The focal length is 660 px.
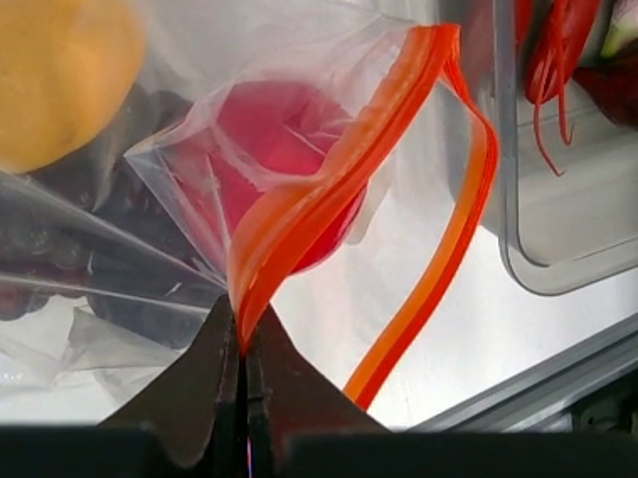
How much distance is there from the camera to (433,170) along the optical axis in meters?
0.414

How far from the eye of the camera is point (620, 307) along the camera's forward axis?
538 millimetres

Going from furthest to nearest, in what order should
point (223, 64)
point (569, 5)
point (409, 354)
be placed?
1. point (409, 354)
2. point (569, 5)
3. point (223, 64)

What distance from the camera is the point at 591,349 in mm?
541

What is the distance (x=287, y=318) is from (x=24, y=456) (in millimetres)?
370

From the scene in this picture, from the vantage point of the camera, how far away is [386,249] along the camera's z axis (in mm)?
419

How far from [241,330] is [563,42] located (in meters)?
0.348

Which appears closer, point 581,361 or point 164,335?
point 164,335

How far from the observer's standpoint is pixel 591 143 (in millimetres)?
452

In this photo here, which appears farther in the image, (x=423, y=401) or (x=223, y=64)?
(x=423, y=401)

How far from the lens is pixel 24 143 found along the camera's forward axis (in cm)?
22.4

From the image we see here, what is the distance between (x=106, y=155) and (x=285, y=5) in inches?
4.86

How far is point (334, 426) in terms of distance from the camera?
79 millimetres

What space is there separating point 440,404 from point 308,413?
42.2 centimetres

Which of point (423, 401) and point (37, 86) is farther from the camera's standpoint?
point (423, 401)

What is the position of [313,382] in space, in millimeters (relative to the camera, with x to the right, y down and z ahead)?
(-1, 21, 96)

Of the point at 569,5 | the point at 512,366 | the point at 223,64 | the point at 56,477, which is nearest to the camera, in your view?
the point at 56,477

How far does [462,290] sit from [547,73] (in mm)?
150

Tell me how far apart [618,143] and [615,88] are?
0.163ft

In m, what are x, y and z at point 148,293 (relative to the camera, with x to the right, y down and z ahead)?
(-0.083, 0.027, 0.315)

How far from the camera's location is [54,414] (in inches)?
13.66

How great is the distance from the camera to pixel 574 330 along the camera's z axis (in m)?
0.523

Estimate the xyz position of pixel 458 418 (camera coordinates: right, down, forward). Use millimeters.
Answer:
(102, 133, 500)
